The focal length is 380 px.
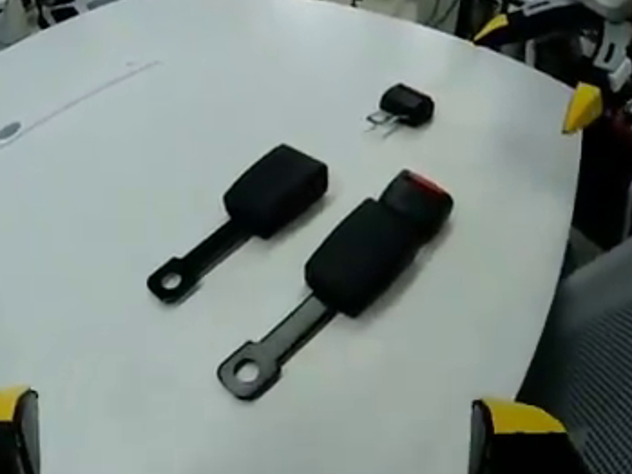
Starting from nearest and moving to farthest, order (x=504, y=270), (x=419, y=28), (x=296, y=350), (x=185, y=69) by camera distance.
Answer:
(x=296, y=350), (x=504, y=270), (x=185, y=69), (x=419, y=28)

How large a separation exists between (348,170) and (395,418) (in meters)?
0.208

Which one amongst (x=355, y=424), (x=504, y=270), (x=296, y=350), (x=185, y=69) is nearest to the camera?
(x=355, y=424)

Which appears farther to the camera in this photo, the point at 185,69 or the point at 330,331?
the point at 185,69

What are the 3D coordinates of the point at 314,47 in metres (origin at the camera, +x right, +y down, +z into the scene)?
(0.005, -0.277, 0.517)

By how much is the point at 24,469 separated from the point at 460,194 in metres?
0.339

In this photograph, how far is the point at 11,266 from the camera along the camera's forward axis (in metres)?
0.230

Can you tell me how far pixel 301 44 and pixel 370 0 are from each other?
2911mm

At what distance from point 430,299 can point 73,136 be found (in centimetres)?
38.5

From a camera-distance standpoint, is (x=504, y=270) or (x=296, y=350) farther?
(x=504, y=270)

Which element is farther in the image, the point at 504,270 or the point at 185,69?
the point at 185,69

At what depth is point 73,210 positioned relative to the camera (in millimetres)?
276

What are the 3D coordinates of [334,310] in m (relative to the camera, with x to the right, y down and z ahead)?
(0.012, 0.046, 0.238)

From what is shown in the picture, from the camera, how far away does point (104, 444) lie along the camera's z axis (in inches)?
6.42

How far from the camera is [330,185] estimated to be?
315mm

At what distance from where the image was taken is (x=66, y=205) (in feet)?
0.917

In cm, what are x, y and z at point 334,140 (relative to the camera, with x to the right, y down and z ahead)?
(1.9, -9.1, 35.7)

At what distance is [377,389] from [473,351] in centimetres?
6.9

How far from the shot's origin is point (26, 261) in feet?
0.775

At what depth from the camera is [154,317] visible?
0.222m

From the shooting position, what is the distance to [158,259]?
252mm

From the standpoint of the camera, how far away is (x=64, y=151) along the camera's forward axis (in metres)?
0.330

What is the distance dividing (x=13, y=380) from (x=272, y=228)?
208mm
